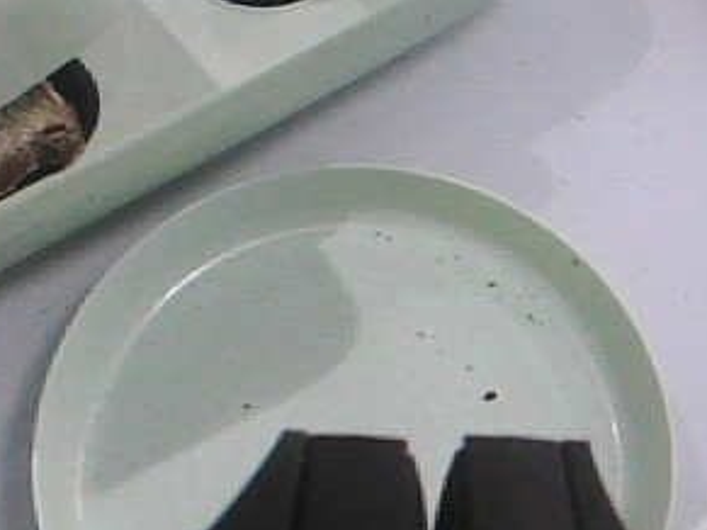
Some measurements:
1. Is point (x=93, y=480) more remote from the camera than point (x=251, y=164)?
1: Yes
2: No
2
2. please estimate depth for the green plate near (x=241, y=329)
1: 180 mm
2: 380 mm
2
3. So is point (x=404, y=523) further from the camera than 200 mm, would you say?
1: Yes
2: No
2
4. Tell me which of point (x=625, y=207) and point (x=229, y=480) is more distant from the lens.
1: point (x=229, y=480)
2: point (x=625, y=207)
2
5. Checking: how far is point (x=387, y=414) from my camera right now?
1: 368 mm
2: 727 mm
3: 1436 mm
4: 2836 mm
1
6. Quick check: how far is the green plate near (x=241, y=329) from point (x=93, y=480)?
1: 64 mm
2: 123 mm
1
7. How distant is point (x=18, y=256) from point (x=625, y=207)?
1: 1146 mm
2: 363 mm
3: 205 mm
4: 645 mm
3
